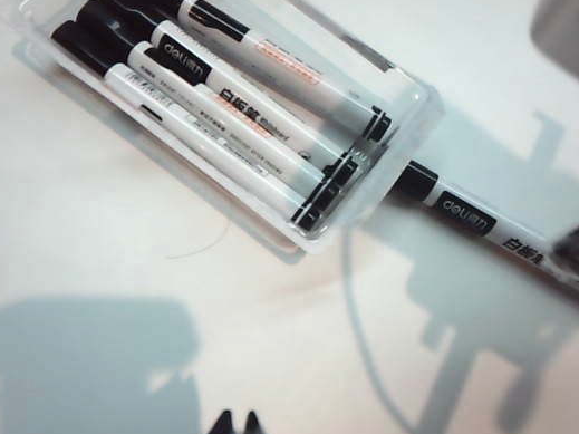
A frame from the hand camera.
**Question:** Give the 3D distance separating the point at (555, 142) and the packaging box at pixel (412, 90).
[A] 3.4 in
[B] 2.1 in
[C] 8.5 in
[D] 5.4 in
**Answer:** [A]

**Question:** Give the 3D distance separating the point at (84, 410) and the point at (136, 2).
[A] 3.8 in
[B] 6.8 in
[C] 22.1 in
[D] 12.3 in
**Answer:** [B]

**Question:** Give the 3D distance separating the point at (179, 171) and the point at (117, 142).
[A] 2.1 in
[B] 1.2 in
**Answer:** [B]

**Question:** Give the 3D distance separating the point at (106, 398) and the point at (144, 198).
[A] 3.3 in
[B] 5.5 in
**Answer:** [A]

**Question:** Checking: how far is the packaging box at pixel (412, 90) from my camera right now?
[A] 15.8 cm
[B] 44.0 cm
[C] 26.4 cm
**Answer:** [C]

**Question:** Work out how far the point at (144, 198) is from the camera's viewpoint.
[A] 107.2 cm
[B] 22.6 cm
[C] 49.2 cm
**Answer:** [B]

